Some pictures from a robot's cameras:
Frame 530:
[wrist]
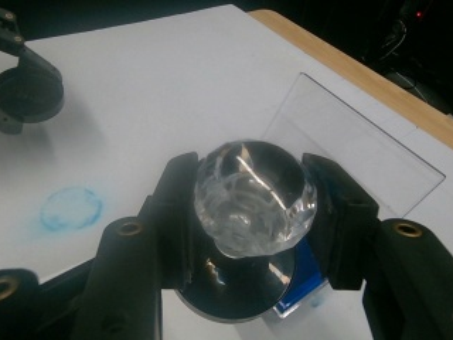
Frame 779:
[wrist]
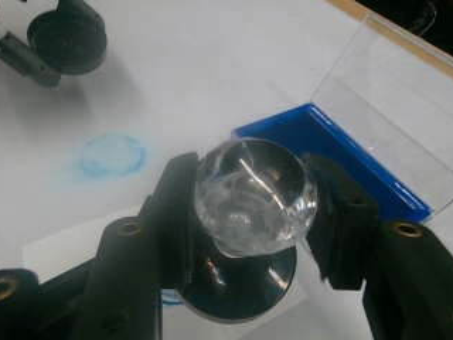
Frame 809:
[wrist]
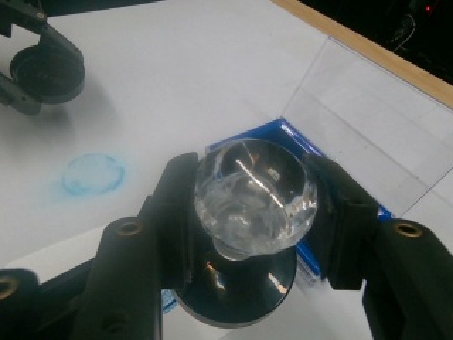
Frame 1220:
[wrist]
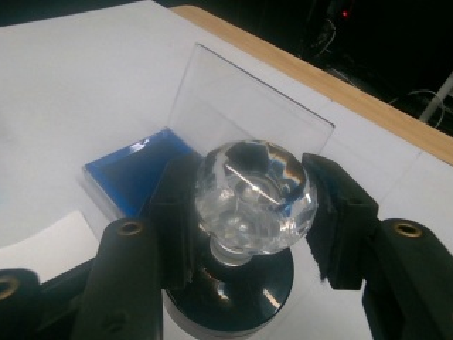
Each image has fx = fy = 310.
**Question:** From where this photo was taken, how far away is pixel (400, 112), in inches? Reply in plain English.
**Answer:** Looks like 17.1 inches.

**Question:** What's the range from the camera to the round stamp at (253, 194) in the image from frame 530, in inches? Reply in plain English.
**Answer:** I'd say 3.3 inches.

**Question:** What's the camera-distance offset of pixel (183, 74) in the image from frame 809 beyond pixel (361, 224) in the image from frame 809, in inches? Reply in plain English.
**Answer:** 11.2 inches more distance.

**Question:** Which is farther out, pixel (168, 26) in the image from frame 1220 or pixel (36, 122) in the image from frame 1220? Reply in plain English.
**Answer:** It would be pixel (168, 26) in the image from frame 1220.

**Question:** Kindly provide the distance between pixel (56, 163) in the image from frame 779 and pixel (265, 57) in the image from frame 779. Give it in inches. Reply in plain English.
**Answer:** Best guess: 9.7 inches.

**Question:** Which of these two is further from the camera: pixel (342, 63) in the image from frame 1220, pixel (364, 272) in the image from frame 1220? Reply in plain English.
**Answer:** That's pixel (342, 63) in the image from frame 1220.

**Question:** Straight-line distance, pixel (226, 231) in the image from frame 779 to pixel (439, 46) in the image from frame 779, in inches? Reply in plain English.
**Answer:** Just about 83.7 inches.

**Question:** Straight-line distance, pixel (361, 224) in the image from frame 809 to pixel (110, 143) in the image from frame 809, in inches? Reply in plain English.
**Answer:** It's about 9.7 inches.

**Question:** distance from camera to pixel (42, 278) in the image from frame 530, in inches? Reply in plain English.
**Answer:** The depth is 8.6 inches.

